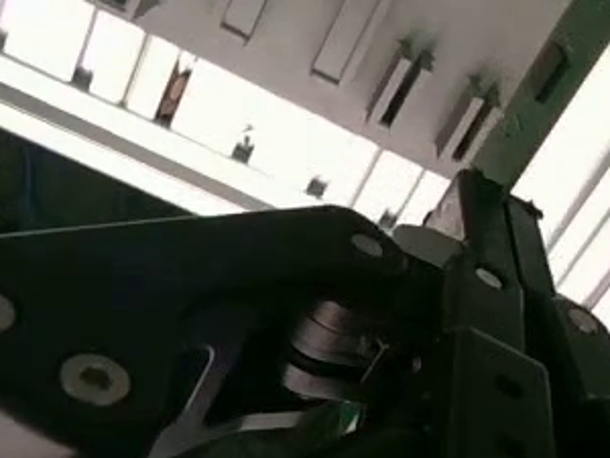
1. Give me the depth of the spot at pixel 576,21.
17.3 cm
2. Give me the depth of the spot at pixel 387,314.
11.4 cm
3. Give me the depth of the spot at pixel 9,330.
7.9 cm
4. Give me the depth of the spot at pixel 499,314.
11.4 cm
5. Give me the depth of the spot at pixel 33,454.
7.2 cm
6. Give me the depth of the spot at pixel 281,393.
11.2 cm
